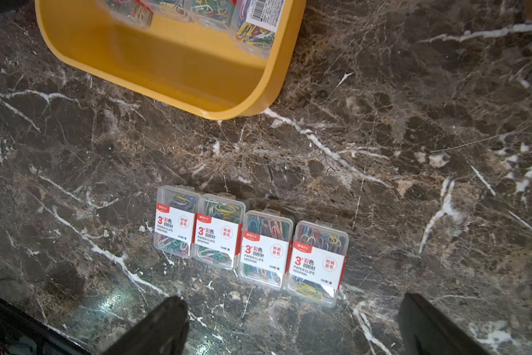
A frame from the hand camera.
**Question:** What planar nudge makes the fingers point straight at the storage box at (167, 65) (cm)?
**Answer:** 14.4 cm left, 8.0 cm up

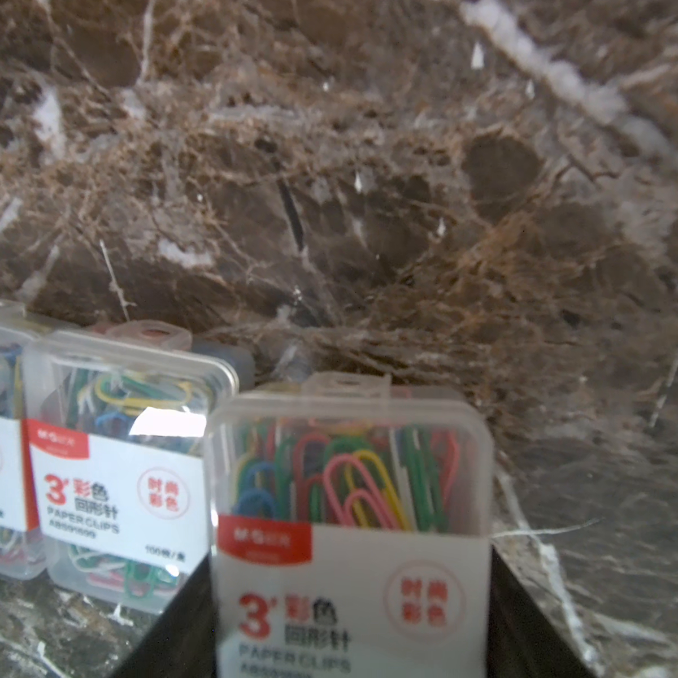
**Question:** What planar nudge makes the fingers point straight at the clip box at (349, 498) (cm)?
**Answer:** 0.1 cm left, 3.7 cm up

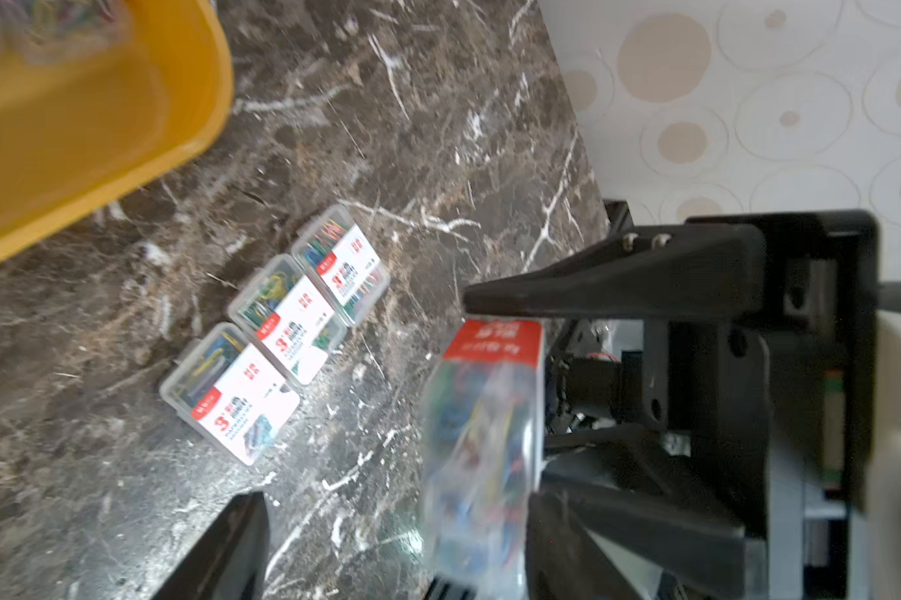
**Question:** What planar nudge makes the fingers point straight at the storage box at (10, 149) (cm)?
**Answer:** 17.9 cm left, 4.2 cm up

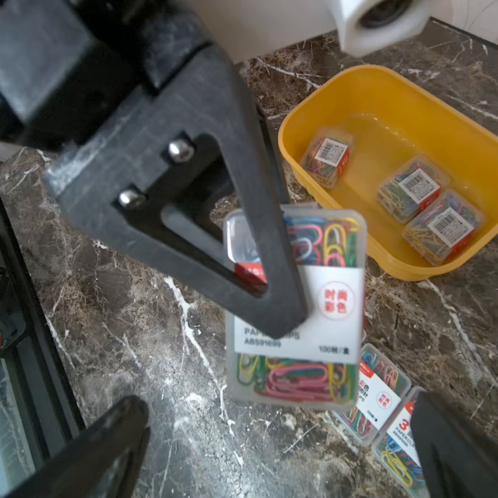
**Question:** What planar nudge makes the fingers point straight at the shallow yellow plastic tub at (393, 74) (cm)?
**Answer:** 13.0 cm right, 11.2 cm up

